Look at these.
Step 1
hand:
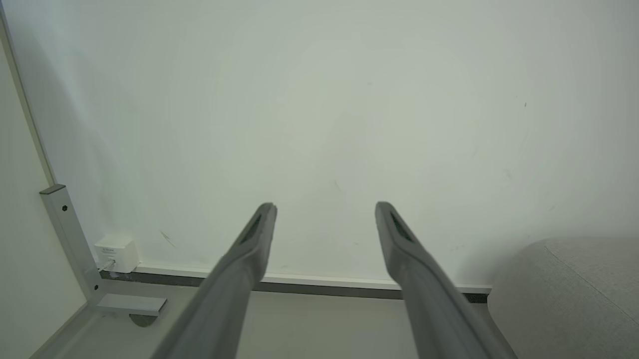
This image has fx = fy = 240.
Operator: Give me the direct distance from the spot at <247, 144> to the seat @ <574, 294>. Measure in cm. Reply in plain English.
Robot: Around 71.1 cm.
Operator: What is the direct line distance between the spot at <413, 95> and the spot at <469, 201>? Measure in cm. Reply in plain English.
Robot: My estimate is 31.2 cm.
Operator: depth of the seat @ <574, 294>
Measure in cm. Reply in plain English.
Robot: 40.6 cm from the camera.
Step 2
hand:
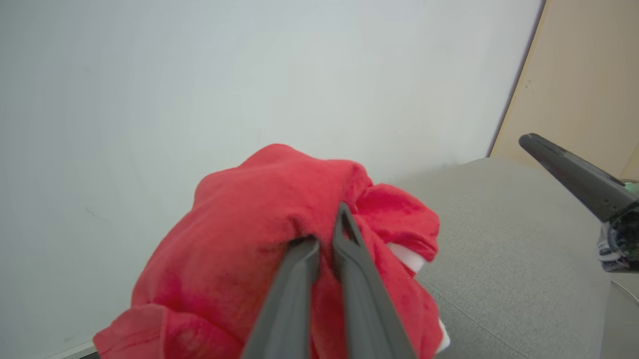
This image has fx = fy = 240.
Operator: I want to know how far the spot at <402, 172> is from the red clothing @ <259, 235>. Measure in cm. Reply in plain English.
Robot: Approximately 97.9 cm.
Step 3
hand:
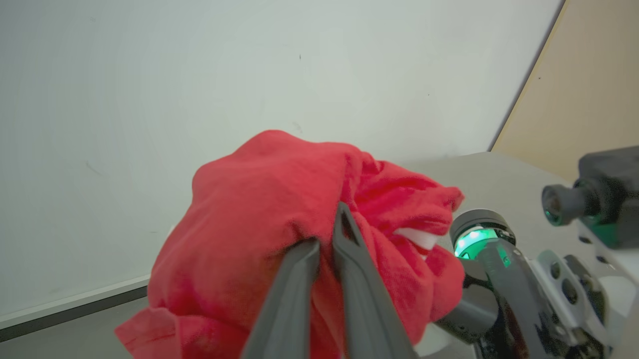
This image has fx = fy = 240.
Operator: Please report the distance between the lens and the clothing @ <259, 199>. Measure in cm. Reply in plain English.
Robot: Somewhere near 9.2 cm.
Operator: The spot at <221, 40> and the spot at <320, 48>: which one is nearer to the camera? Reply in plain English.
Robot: Looks like the spot at <221, 40>.
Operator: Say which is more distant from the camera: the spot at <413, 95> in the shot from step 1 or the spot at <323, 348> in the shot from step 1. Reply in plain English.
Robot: The more distant is the spot at <323, 348> in the shot from step 1.
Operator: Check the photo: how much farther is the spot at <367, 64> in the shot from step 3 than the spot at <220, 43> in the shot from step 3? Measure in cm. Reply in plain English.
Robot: 21.4 cm, approximately.
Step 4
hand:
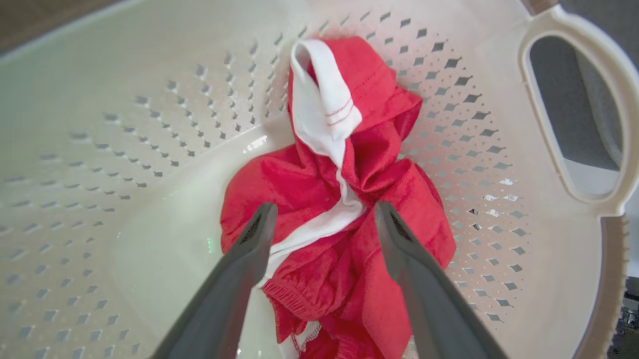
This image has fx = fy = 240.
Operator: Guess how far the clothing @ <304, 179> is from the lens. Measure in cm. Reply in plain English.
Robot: About 17.0 cm.
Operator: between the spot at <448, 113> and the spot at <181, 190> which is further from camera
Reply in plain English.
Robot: The farther one is the spot at <181, 190>.
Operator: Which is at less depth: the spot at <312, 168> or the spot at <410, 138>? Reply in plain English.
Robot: The spot at <312, 168> is closest.
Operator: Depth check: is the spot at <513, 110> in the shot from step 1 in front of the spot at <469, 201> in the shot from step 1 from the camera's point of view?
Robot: Yes
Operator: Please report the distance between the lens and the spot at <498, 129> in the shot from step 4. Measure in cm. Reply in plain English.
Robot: 14.6 cm or so.
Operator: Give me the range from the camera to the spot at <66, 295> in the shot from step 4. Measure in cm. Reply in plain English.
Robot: It's roughly 14.2 cm from the lens.
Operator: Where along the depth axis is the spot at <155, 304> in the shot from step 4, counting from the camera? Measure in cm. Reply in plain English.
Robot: Somewhere near 19.1 cm.
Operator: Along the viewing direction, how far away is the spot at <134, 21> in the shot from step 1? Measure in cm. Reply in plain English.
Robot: Around 47.2 cm.
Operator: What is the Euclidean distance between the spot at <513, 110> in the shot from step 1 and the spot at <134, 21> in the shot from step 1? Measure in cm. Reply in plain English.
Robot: Best guess: 83.3 cm.
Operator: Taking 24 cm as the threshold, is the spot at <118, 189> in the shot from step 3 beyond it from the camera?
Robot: Yes
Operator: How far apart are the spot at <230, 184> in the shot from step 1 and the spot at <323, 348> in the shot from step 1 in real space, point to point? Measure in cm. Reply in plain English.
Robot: It's about 47.5 cm.
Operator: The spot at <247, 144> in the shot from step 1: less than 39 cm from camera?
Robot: No
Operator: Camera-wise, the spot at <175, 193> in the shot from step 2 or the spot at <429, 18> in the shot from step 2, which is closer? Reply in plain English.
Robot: The closer one is the spot at <175, 193> in the shot from step 2.
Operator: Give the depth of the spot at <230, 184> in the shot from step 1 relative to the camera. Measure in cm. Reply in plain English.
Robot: I'd say 61.0 cm.
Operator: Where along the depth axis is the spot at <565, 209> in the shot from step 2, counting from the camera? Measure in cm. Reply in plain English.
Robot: Its depth is about 61.5 cm.
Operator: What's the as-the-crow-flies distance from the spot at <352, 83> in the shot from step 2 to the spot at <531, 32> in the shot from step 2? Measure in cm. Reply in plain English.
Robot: Around 122.6 cm, point to point.
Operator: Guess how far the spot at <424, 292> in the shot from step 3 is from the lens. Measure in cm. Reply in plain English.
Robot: Looks like 8.8 cm.
